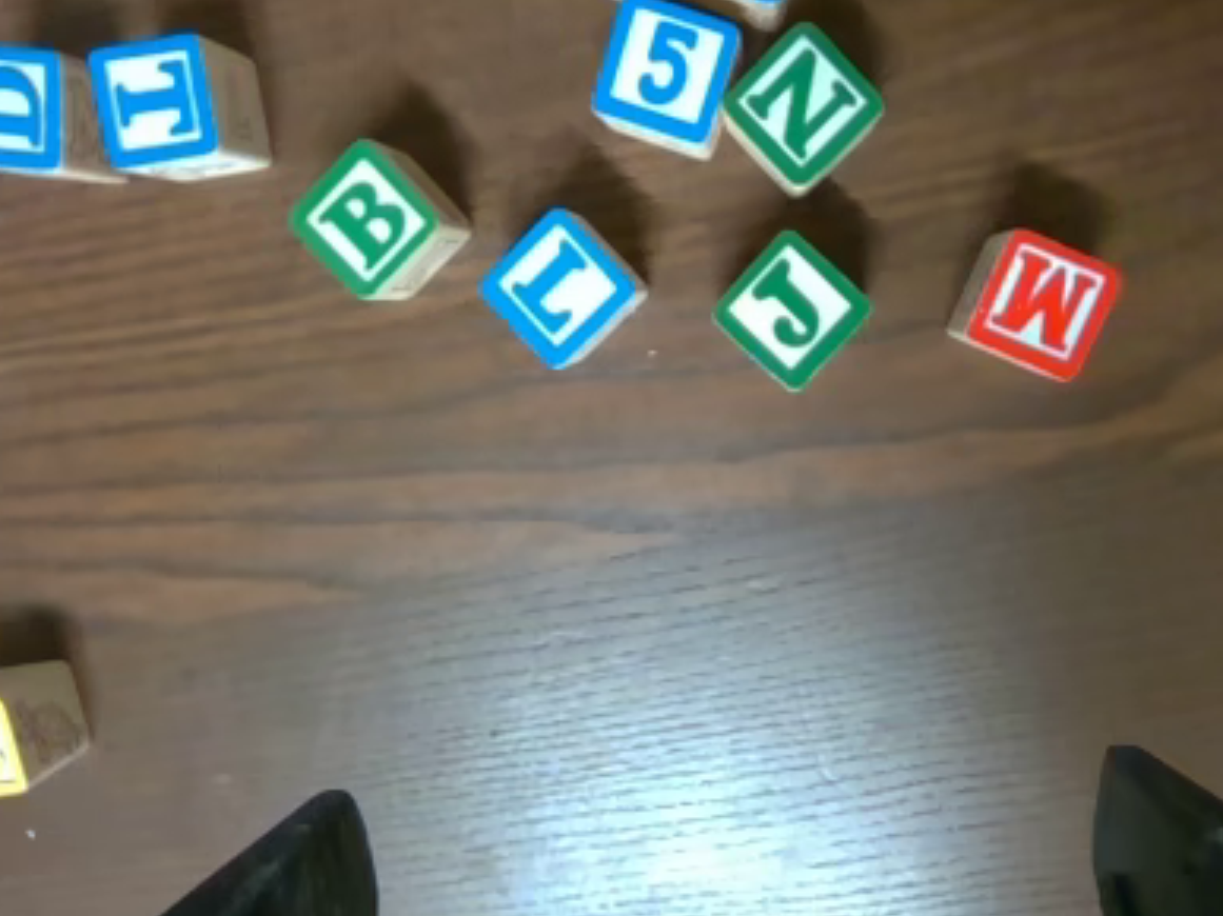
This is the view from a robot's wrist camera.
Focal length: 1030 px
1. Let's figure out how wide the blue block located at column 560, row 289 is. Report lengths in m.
My estimate is 0.031 m.
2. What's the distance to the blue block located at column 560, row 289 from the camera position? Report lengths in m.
0.262 m from the camera.
